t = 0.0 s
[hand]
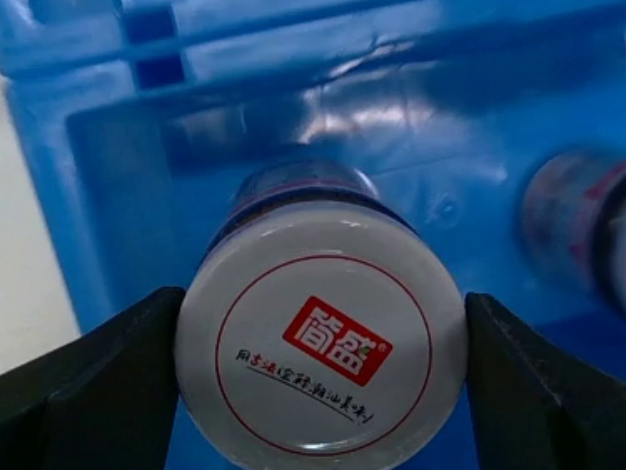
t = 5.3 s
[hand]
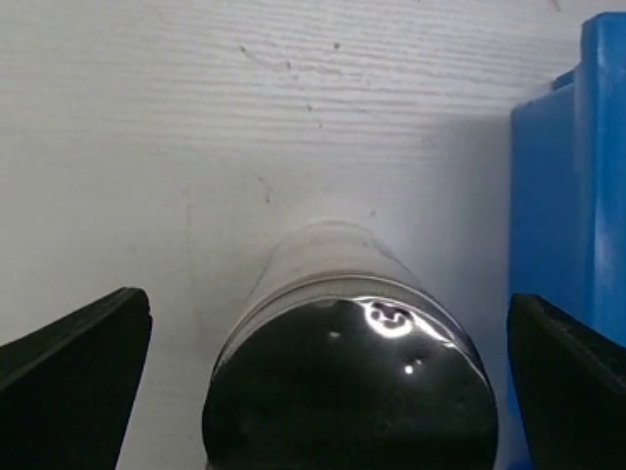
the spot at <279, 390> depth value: 12 centimetres
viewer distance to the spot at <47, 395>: 10 centimetres
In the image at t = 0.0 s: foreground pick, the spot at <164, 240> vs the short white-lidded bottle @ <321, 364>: The short white-lidded bottle @ <321, 364>
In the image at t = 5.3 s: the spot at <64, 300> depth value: 27 centimetres
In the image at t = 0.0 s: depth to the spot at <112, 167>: 19 centimetres
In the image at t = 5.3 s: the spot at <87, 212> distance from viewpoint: 27 centimetres
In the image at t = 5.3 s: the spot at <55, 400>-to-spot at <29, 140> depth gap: 16 centimetres
